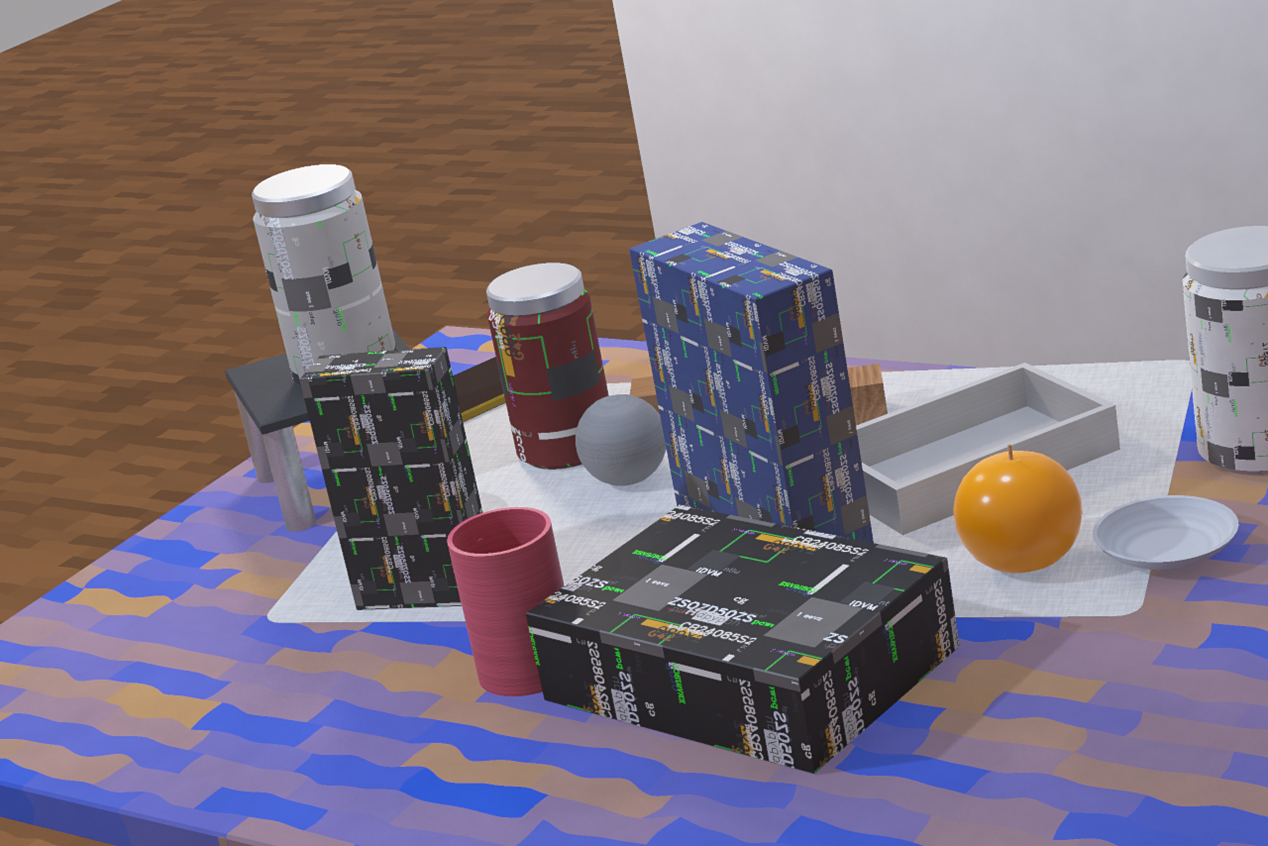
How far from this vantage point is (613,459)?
176.9cm

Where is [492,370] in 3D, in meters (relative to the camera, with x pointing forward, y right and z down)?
(2.036, -0.116, -0.043)

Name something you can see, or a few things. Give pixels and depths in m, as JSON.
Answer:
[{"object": "ball", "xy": [620, 440], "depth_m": 1.766}, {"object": "jar", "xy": [321, 265], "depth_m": 1.782}]

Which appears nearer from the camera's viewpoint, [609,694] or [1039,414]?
[609,694]

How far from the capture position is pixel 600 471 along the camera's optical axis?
1779 mm

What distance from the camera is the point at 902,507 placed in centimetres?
165.0

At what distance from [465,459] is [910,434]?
33.0 cm

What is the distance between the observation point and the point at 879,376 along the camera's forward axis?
1825mm

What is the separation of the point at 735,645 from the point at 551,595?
0.487 ft

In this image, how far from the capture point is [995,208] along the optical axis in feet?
7.342

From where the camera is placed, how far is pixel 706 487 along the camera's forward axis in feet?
5.559

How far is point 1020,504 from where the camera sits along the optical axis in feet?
5.044

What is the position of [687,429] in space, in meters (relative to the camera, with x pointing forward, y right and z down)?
(1.688, 0.037, 0.004)

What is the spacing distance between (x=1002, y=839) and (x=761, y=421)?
372 millimetres

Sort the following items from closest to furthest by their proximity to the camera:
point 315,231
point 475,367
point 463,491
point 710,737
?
point 710,737
point 463,491
point 315,231
point 475,367

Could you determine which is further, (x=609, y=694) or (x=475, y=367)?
(x=475, y=367)

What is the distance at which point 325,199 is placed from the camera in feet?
5.810

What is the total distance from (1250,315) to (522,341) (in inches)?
20.64
